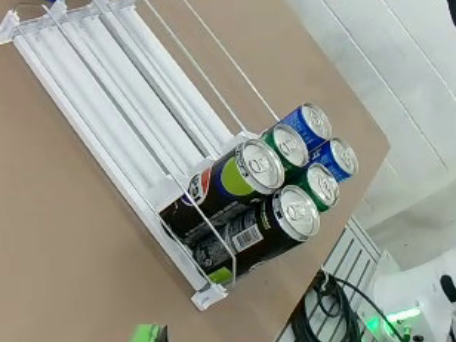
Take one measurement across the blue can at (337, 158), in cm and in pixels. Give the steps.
Actual size: about 5.6 cm
Opposite edges: (318, 146), (357, 171)
Apparent size = sqrt((357 - 318)^2 + (171 - 146)^2) = 46 px
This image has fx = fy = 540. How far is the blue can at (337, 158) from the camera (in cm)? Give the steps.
Depth = focal length * actual size / apparent size = 540 * 5.6 / 46 = 65.7 cm
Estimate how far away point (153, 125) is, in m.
0.632
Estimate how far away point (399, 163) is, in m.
2.097
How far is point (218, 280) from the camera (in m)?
0.547
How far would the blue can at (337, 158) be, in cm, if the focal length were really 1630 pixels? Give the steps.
Depth = focal length * actual size / apparent size = 1630 * 5.6 / 46 = 198.4 cm
